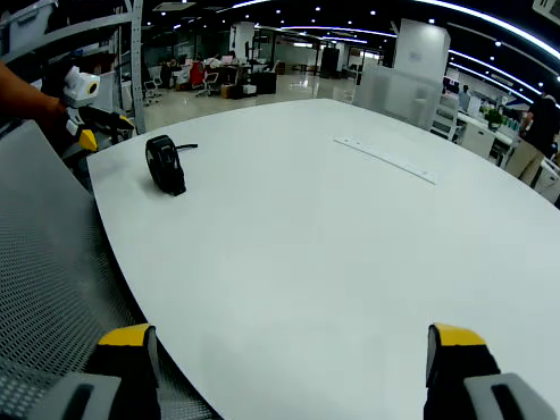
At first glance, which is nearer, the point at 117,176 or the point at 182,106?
the point at 117,176

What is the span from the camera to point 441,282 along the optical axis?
0.835 feet

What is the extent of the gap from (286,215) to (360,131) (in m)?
0.555

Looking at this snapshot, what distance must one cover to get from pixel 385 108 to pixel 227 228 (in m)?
1.210

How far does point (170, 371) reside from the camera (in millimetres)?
165

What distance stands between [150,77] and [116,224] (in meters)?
5.240

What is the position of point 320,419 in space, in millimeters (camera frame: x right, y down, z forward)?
(30, 169, 136)

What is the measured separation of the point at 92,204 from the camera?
35.4 centimetres

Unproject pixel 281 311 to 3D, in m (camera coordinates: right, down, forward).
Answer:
(0.000, 0.101, 0.225)

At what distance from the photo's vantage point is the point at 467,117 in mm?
2359

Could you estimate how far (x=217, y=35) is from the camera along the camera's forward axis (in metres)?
5.311

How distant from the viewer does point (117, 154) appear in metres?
0.520

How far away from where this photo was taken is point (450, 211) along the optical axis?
39.3 centimetres

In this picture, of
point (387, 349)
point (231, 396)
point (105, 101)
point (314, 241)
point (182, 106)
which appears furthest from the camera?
point (182, 106)

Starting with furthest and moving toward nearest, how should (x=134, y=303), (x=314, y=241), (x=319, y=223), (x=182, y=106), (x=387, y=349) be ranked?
(x=182, y=106), (x=319, y=223), (x=314, y=241), (x=134, y=303), (x=387, y=349)

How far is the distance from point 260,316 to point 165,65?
6407 millimetres

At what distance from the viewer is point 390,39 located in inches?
176.05

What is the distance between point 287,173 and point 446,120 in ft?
9.272

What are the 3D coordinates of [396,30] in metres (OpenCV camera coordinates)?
(2.547, -4.101, 3.788)

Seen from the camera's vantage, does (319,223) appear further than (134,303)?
Yes

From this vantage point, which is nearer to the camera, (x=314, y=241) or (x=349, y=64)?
(x=314, y=241)

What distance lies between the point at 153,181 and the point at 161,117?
3.555 metres

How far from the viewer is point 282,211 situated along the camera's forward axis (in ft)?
1.174
